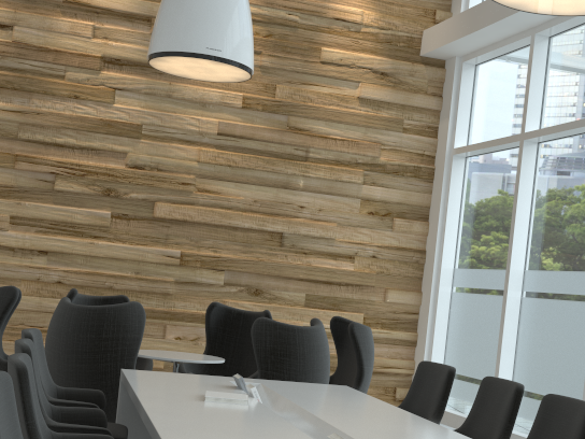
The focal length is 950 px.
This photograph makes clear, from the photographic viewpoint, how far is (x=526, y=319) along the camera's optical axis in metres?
9.57

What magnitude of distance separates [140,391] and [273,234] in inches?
245

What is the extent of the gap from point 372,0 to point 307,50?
1.01 meters

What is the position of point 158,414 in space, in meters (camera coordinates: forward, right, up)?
(4.19, -0.59, -0.86)

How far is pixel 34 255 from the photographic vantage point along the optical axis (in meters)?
10.6

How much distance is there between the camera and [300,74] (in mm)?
11283

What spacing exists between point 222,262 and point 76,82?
2.51m

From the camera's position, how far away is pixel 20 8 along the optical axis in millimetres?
10723

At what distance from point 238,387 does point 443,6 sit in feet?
24.1

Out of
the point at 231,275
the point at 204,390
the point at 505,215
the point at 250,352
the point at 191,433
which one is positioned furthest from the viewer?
the point at 231,275

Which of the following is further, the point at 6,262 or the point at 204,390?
the point at 6,262

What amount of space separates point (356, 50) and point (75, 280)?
4186 mm

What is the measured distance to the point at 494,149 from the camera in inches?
415

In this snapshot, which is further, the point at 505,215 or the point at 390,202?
the point at 390,202

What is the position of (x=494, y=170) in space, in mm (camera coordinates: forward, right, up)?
(10634, 2251, 546)

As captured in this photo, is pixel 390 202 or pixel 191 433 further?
pixel 390 202

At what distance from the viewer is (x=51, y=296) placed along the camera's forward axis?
34.8 feet

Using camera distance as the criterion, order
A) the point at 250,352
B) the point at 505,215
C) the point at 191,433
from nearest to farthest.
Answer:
the point at 191,433, the point at 250,352, the point at 505,215

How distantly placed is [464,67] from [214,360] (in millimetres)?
5338

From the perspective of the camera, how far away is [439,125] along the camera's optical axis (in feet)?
38.0

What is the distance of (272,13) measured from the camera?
1123 cm

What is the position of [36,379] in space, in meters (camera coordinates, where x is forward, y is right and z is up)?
(4.44, -1.19, -0.74)

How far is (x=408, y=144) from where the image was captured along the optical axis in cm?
1148
